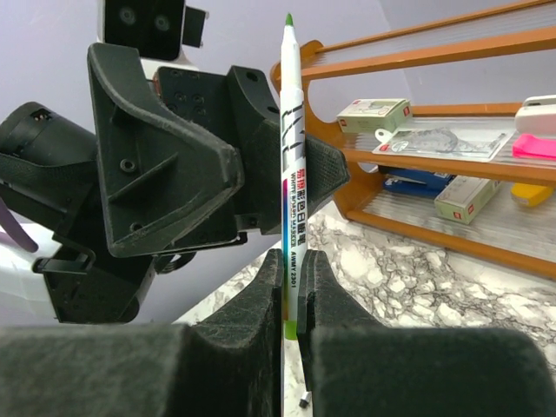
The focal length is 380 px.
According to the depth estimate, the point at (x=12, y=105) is 23 inches from the camera.
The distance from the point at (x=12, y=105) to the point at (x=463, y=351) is 27 inches.
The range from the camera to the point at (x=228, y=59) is 26 inches.
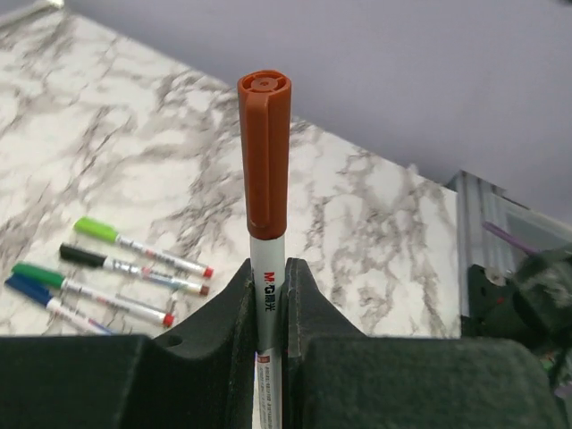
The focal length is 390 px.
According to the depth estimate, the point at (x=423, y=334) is 17 inches from the camera.
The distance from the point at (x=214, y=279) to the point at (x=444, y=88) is 18 inches.
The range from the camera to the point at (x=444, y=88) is 23 inches.
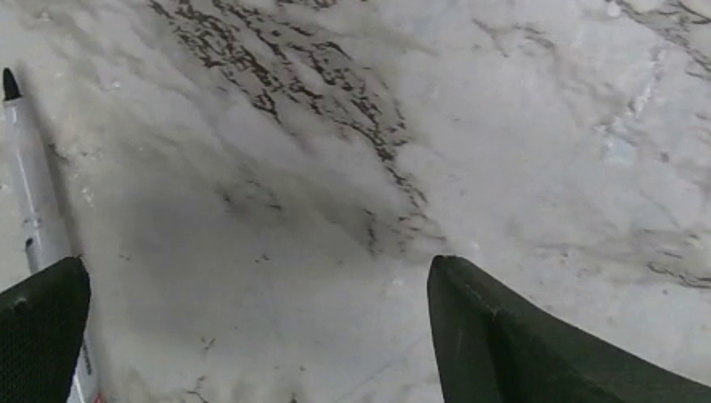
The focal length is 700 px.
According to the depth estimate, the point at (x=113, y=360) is 7 inches from the camera.
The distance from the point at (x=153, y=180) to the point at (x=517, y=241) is 4 inches.
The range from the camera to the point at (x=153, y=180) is 6 inches.
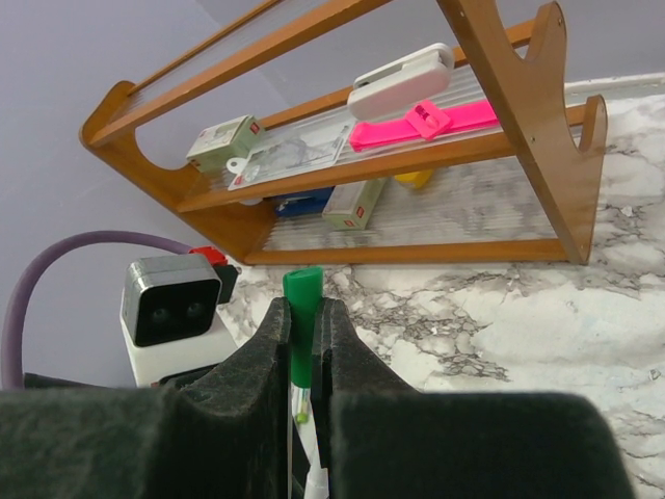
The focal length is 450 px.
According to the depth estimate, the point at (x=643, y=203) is 16 inches from the camera.
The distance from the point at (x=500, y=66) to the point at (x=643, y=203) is 9 inches.
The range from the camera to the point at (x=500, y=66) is 10 inches.
